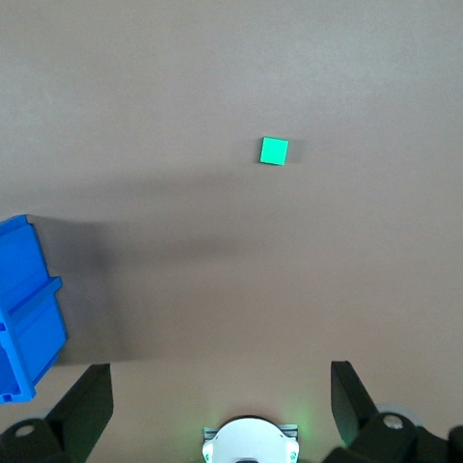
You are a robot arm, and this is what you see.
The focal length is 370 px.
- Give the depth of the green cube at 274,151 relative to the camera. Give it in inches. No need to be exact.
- The depth is 21 in.
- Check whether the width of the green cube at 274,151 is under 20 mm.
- No.
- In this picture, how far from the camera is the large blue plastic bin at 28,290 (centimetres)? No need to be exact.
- 58 cm from the camera.
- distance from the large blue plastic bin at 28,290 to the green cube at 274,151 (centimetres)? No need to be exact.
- Roughly 44 cm in a straight line.
